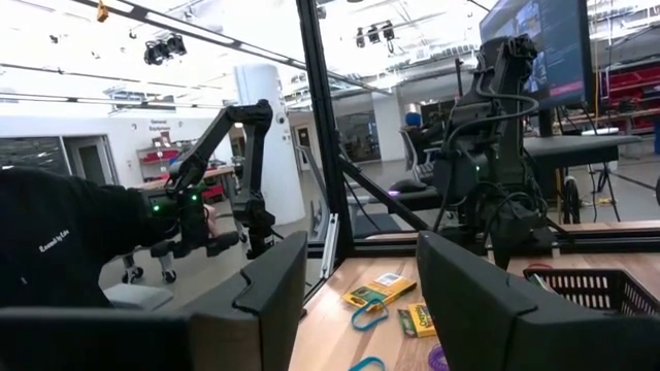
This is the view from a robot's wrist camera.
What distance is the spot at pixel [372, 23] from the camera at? About 4.852 m.
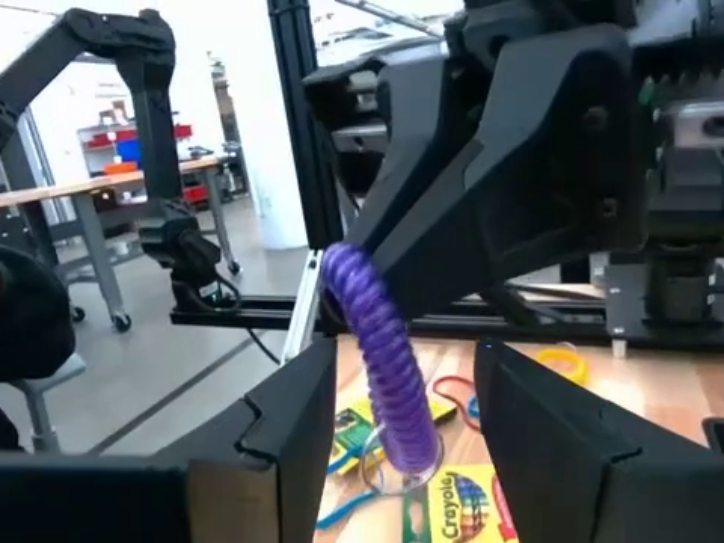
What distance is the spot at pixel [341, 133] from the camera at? About 0.197 m.
